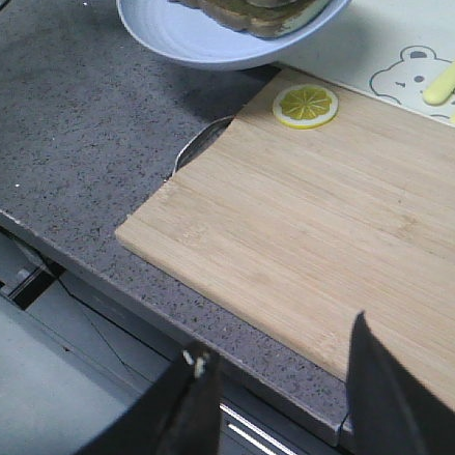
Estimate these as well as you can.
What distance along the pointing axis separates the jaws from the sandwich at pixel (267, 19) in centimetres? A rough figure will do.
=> 40 centimetres.
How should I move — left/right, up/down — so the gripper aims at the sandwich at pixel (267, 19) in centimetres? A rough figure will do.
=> Left by 1 centimetre / up by 9 centimetres.
